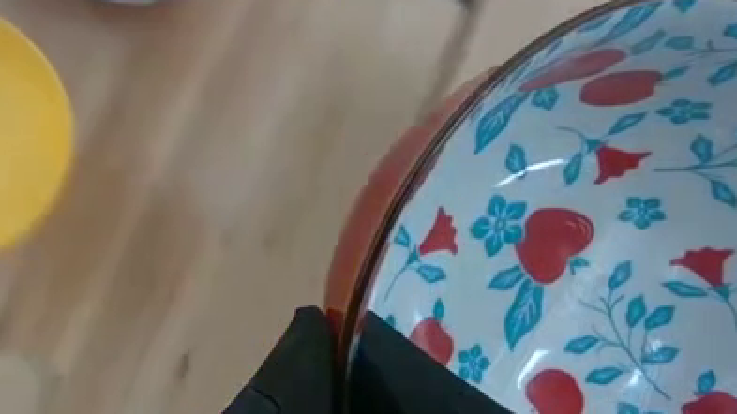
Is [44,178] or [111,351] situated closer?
[44,178]

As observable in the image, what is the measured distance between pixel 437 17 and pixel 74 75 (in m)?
0.233

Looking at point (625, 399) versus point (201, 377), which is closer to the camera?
point (625, 399)

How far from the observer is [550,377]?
0.536 feet

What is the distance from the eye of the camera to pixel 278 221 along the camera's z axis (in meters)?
0.358

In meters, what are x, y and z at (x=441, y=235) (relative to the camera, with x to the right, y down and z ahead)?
(0.016, 0.007, 0.145)

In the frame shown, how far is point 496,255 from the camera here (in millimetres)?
155

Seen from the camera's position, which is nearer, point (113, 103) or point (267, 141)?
point (113, 103)

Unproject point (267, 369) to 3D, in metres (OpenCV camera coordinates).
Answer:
(-0.013, 0.021, 0.078)

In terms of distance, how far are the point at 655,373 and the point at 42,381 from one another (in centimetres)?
28.0

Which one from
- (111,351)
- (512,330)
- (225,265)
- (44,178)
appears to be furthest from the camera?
(225,265)

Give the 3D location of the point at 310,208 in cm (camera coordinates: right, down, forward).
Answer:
(-3.6, 0.1, 36.7)

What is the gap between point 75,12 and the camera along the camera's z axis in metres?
0.313

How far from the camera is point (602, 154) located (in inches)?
6.01

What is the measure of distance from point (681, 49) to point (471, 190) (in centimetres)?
4.8

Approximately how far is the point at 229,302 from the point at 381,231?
26.8cm

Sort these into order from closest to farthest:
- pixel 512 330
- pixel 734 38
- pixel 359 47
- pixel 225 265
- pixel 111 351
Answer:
1. pixel 734 38
2. pixel 512 330
3. pixel 111 351
4. pixel 225 265
5. pixel 359 47

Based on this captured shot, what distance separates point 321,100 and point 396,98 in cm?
5.2

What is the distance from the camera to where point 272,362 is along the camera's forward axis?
81mm

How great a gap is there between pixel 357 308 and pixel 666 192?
10.0 cm

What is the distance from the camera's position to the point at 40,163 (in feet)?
0.947

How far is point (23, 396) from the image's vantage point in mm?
290

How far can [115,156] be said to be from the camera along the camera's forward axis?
0.318 meters
